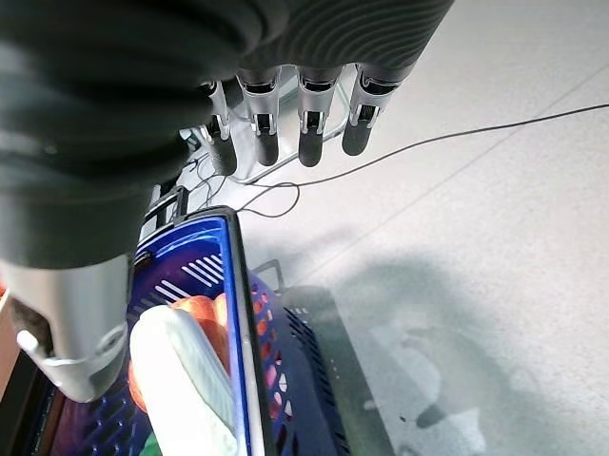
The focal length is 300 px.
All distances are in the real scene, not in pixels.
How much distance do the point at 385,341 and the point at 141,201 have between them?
0.51m

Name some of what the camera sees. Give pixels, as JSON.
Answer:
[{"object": "basket", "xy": [239, 286]}]

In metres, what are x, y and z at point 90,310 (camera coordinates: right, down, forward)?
(-0.045, 0.015, 0.069)

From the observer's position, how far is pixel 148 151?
6.1cm

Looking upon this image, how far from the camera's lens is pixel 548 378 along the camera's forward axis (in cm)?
38.3

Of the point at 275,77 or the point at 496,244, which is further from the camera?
the point at 496,244

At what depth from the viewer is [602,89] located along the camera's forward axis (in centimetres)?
53.0

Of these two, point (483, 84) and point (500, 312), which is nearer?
point (500, 312)

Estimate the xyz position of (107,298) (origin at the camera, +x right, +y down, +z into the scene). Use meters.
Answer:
(-0.043, 0.013, 0.071)

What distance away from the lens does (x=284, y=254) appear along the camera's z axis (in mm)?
723

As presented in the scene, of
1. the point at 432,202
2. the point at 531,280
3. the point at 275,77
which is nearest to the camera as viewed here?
the point at 275,77

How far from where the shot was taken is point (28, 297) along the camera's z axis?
62 millimetres

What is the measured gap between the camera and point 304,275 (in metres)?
0.66

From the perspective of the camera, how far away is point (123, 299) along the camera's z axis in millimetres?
77

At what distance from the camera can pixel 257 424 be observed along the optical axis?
8.41 inches

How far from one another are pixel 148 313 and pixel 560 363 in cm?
50.5

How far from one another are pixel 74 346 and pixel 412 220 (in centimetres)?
59.9

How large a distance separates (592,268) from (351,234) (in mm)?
371
